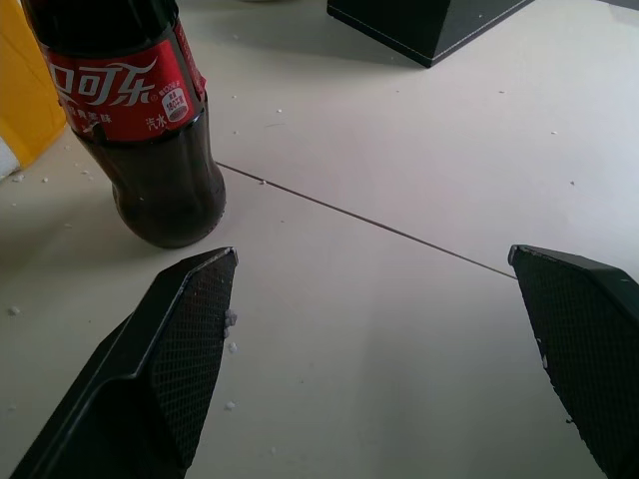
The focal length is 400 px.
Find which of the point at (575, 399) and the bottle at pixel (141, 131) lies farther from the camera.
The bottle at pixel (141, 131).
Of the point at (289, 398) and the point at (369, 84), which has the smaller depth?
The point at (289, 398).
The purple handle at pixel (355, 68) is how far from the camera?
I don't see the purple handle anywhere in the frame.
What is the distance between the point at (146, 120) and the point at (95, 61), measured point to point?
2.7cm.
